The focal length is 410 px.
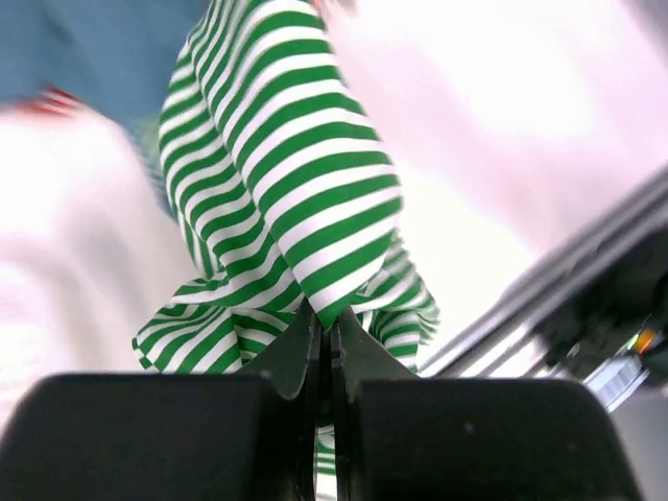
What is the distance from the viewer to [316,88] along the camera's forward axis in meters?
0.127

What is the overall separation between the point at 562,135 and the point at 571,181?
5.5cm

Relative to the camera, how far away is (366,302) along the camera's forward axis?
5.13 inches

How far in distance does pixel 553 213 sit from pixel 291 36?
41.4 centimetres

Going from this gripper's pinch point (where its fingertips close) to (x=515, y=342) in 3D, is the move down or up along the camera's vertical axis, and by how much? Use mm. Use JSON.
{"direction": "down", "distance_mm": 73}

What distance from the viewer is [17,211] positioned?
0.360 meters

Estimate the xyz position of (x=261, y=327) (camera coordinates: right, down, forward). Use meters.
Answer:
(-0.027, 0.026, 0.148)

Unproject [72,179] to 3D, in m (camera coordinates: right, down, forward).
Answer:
(-0.243, -0.069, 0.372)

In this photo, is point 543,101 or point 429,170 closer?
point 429,170

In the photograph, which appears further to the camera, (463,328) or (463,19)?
(463,19)

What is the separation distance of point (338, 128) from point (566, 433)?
0.109 metres

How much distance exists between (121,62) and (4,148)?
135 millimetres

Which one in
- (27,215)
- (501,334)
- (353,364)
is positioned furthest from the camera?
(501,334)

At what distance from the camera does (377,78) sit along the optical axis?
43.6 cm

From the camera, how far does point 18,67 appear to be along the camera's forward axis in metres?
0.358

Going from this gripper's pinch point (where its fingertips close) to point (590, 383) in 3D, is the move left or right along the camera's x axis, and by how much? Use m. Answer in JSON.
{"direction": "right", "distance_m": 0.024}

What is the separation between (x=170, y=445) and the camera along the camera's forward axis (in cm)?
3.3

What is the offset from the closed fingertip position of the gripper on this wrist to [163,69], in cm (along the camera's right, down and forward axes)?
(-14.7, -17.9, 19.9)

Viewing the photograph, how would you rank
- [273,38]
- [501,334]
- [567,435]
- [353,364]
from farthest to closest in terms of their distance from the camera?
1. [501,334]
2. [273,38]
3. [353,364]
4. [567,435]

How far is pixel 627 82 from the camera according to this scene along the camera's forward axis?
495mm

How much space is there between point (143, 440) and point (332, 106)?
4.49 inches

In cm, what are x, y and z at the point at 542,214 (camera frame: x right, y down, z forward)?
(22.9, -4.4, 44.9)

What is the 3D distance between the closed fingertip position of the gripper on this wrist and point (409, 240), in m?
0.282

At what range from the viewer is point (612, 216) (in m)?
0.464

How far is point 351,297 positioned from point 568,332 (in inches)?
15.85

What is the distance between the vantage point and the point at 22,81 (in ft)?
1.167

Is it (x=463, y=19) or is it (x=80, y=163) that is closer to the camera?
(x=80, y=163)
